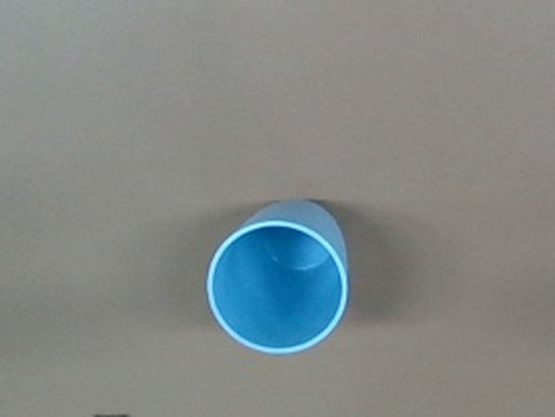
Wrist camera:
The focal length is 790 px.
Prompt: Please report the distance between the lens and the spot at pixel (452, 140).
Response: 20.6 inches.

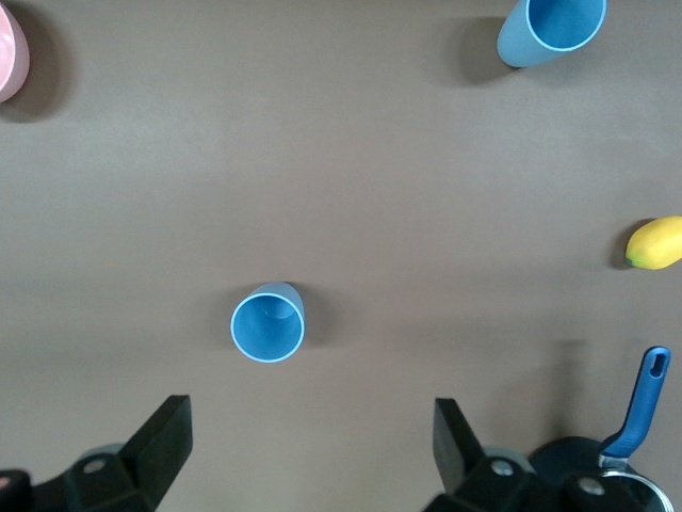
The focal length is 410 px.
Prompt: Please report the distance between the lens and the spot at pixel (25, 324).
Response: 21.5 inches.

